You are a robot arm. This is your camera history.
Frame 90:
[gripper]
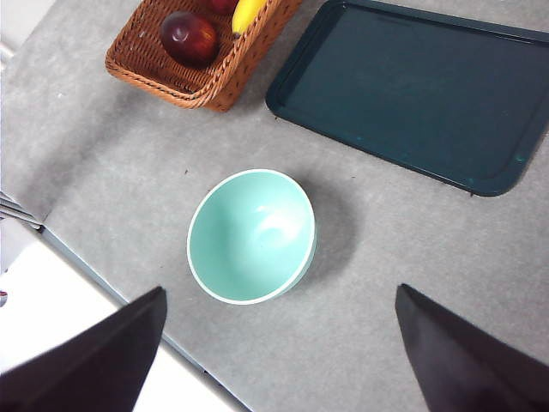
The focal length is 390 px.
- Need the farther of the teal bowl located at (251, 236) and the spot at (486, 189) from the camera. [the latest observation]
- the teal bowl located at (251, 236)
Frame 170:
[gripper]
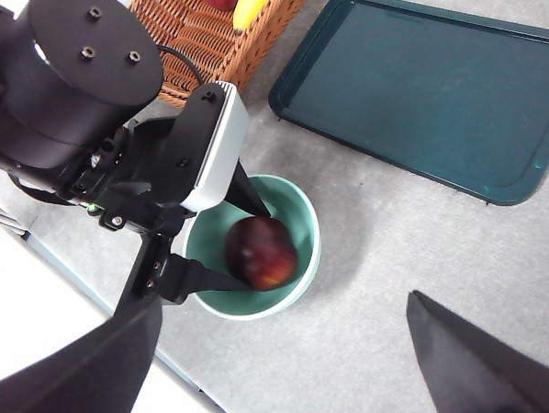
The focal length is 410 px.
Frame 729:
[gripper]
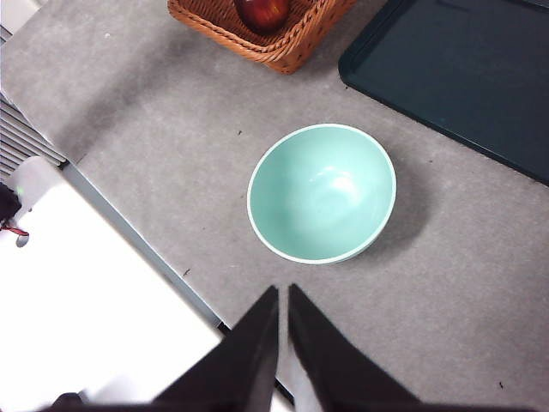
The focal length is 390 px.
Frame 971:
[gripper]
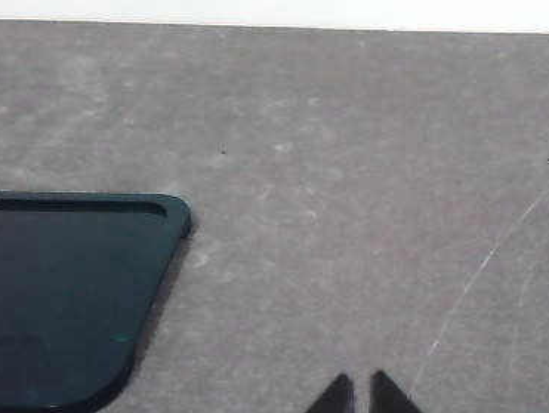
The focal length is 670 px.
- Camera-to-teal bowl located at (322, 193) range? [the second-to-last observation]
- about 14.2 inches
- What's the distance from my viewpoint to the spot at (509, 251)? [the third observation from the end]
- about 12.1 inches
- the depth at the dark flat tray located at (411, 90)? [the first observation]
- about 14.9 inches
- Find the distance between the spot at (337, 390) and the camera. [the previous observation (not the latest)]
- about 2.7 inches
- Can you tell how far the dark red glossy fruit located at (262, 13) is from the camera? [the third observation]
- about 16.6 inches
